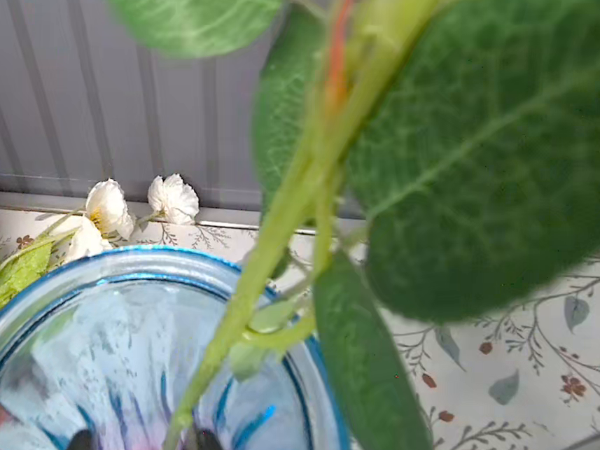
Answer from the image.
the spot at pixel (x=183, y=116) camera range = 42.6 cm
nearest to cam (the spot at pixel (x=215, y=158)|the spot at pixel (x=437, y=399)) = the spot at pixel (x=437, y=399)
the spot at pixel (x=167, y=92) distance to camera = 40.8 cm
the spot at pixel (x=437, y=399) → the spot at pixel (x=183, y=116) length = 28.3 cm
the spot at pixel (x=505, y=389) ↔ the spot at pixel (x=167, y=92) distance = 32.5 cm
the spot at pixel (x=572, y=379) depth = 39.8 cm
